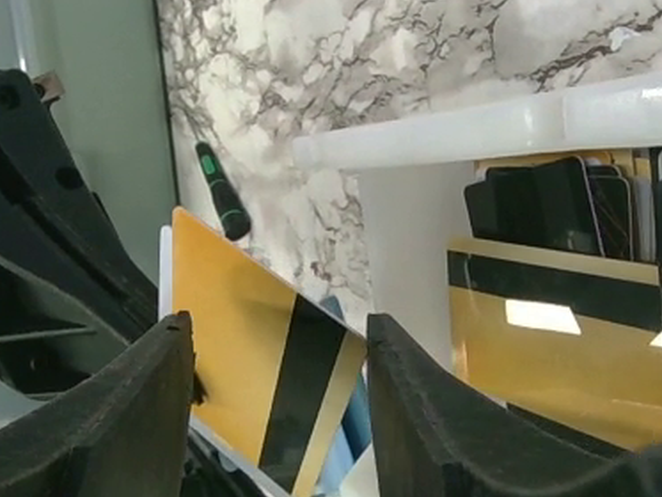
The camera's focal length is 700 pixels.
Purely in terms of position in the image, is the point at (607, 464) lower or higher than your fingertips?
Lower.
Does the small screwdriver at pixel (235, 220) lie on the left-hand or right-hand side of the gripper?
Left.
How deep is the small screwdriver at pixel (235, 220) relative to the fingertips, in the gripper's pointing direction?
Approx. 9.3 in.
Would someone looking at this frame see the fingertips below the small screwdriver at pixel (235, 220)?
Yes.
